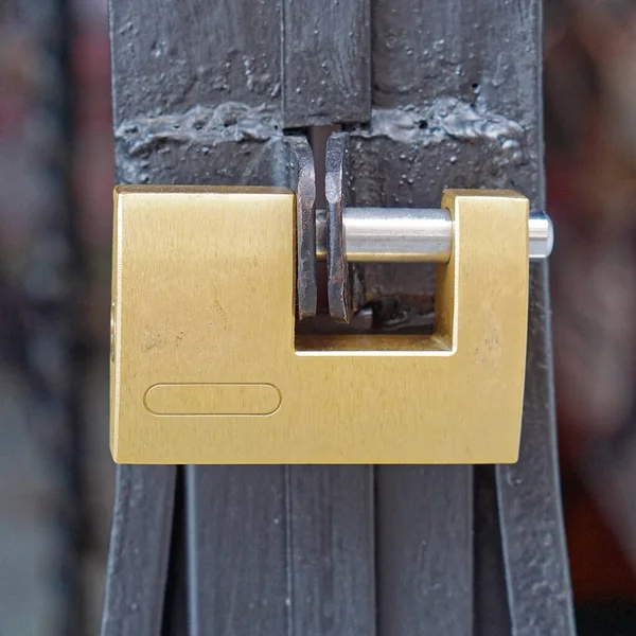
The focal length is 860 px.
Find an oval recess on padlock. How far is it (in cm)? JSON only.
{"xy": [213, 399], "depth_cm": 17.0}
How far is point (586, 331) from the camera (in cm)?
24.9
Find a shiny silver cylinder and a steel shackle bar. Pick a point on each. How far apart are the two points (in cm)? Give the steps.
Shiny silver cylinder: pixel (413, 235), depth ~ 16.6 cm
Steel shackle bar: pixel (366, 232), depth ~ 16.3 cm
Difference in the image plane ~ 0.9 cm
Depth difference = 16.6 - 16.3 = 0.3 cm
Straight-line distance = sqrt(difference in the image plane**2 + depth difference**2) = sqrt(0.9**2 + 0.3**2) = 0.9 cm
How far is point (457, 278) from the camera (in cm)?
16.8
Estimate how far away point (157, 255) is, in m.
0.166
